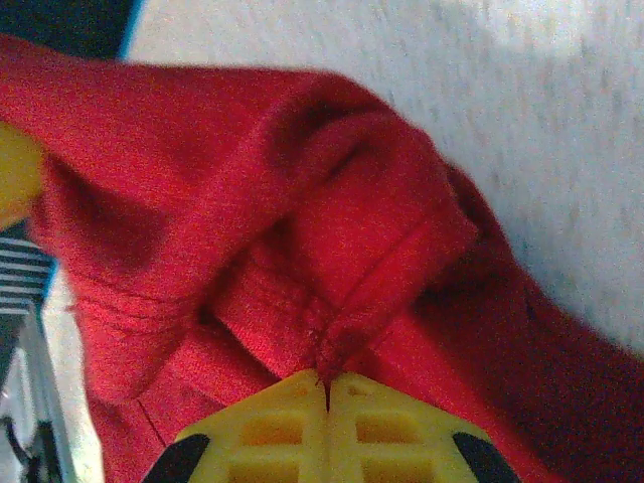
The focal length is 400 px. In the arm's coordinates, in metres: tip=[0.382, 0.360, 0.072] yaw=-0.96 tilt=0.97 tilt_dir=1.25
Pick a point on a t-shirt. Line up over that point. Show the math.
T-shirt: at (332, 252)
Where the gripper would land: (442, 378)
Error right in the image ≈ 0.007 m (measured parallel to the ground, though from here the point appears left of the landing spot)
Error up in the image ≈ 0.031 m
Image right, in the arm's axes = (cos(yaw), sin(yaw)) = (cos(-0.96), sin(-0.96)) = (0.574, -0.819)
Image up, in the arm's axes = (-sin(yaw), cos(yaw)) = (0.819, 0.574)
Move = error right × image right + error up × image up = 0.007 × (0.574, -0.819) + 0.031 × (0.819, 0.574) = (0.029, 0.012) m
Goal = tip + move = (0.382, 0.360) + (0.029, 0.012) = (0.411, 0.372) m
Length of the move = √(0.029² + 0.012²) = 0.031 m
Lined up before moving (within 0.02 m)? 0.031 ≥ 0.02, so no
